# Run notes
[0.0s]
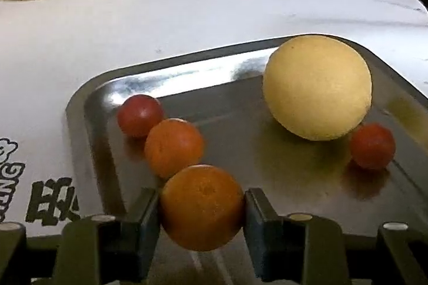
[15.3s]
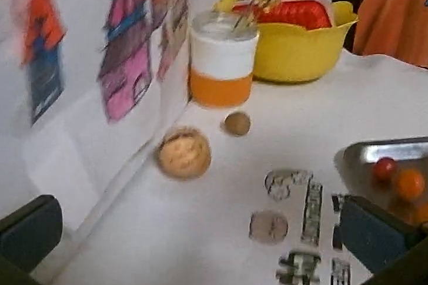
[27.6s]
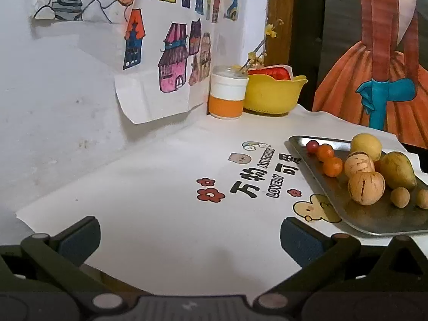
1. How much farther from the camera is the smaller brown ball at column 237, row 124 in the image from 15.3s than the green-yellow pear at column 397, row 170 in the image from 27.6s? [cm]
15.9 centimetres
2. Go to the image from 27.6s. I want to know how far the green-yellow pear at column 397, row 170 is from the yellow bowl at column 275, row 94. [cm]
36.0 centimetres
